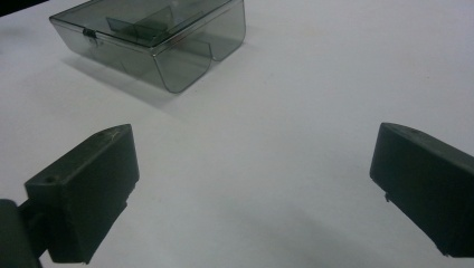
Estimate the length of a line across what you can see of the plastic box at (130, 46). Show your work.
Real size ≈ 20.0 cm
Opposite edges: (68, 46), (238, 46)
Size in pixels = 238 - 68 = 170 px
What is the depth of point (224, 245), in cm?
12.5
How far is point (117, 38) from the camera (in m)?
0.206
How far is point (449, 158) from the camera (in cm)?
6.1
